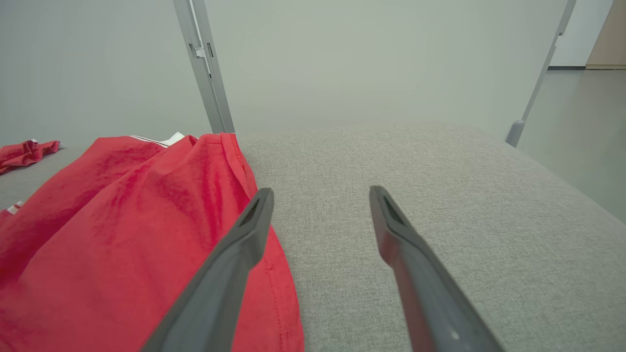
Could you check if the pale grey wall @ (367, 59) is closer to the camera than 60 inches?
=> Yep
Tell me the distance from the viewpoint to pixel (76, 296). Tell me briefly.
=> The photo places pixel (76, 296) at a depth of 7.0 inches.
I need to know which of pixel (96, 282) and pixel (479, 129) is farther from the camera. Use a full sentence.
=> Of pixel (96, 282) and pixel (479, 129), the one sitting further away is pixel (479, 129).
